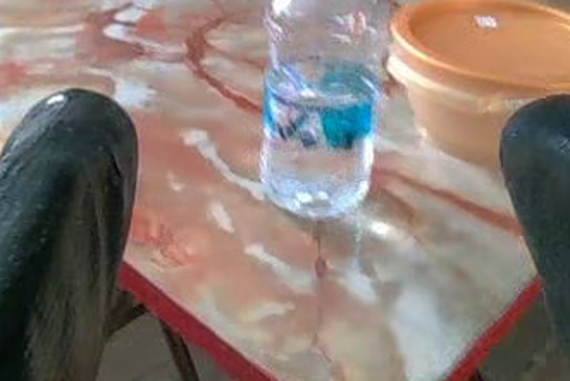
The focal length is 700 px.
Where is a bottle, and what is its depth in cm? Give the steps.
Position in the image: (326, 12)
Endpoints: (269, 64), (381, 68)
Span in the image = sqrt((381 - 269)^2 + (68 - 64)^2) = 112 px
Physical span ≈ 5.0 cm
Distance from the camera = focal length * physical span / span in the image = 700 * 5.0 / 112 = 31.2 cm
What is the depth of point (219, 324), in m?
0.275
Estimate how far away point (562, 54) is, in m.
0.398
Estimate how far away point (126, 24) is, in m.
0.536
